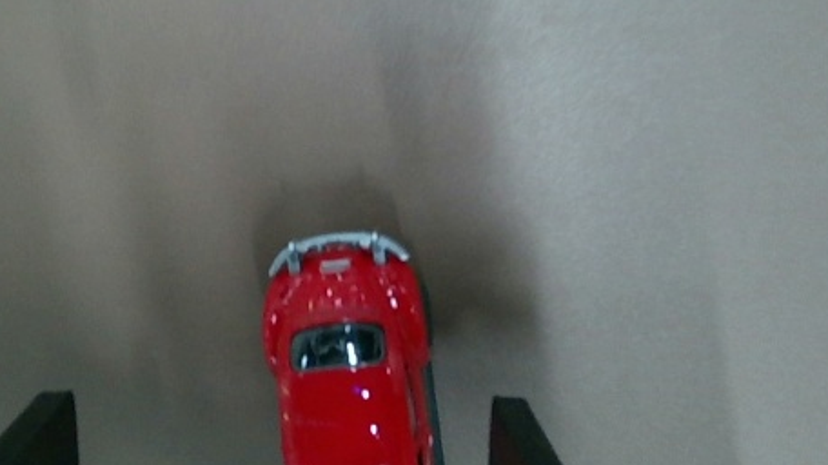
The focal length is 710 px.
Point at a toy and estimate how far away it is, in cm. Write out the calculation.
Location: (345, 324)
Edges: (282, 425), (434, 407)
Size in the image = sqrt((434 - 282)**2 + (425 - 407)**2) = 153 px
Real size ~ 3.6 cm
Depth = focal length * real size / size in the image = 710 * 3.6 / 153 = 16.7 cm
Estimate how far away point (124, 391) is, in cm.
21.5
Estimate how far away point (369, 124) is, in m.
0.20
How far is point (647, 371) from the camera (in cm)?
19.9
